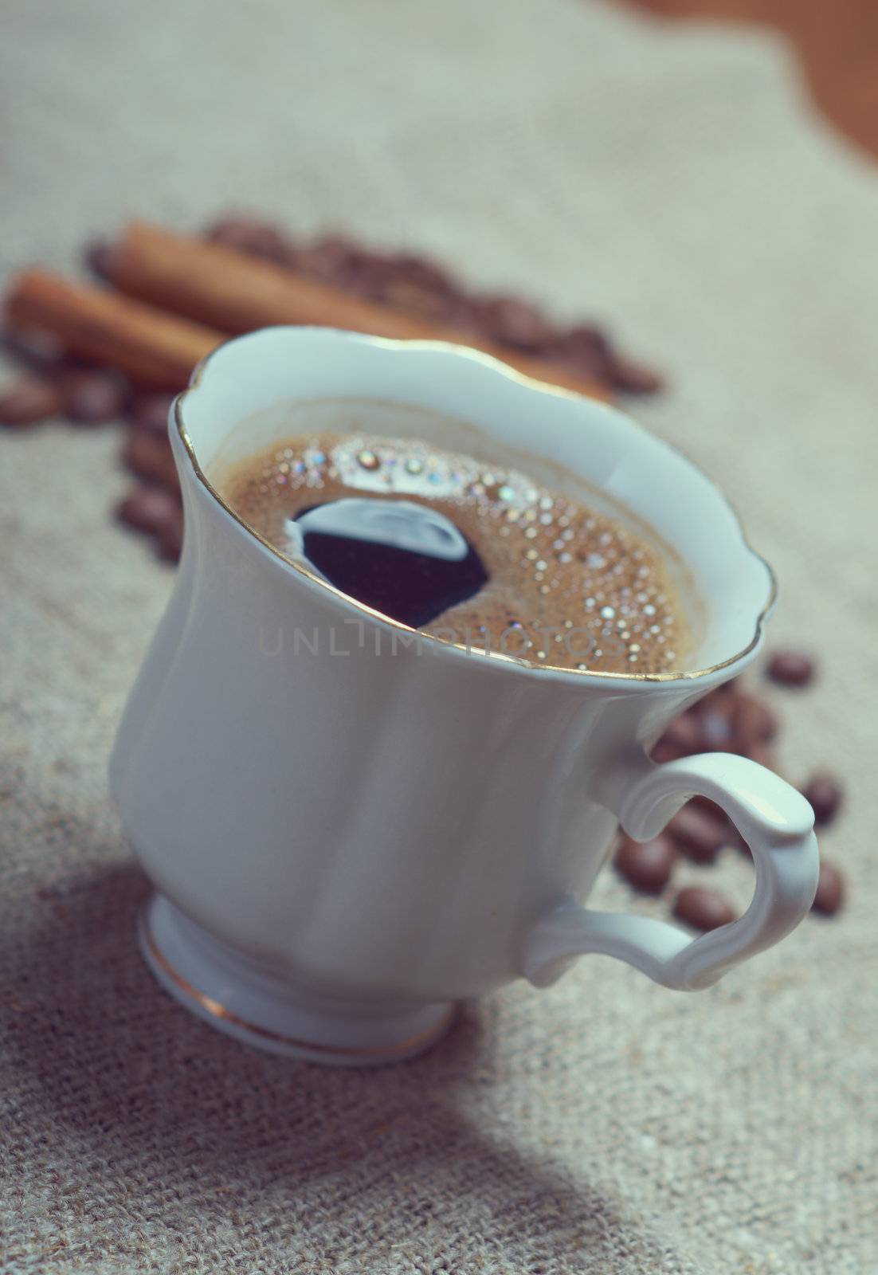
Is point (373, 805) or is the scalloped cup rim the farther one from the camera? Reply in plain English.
The scalloped cup rim, by depth.
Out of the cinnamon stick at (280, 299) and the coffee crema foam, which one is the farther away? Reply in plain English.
The cinnamon stick is further.
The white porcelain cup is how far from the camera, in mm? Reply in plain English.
It's 241 mm away.
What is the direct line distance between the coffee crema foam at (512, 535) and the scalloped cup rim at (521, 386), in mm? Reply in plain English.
My estimate is 20 mm.
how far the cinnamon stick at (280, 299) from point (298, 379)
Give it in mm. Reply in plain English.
That's roughly 130 mm.
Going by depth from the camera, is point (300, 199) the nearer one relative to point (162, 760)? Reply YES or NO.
NO
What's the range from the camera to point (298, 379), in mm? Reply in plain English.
Estimated at 271 mm.
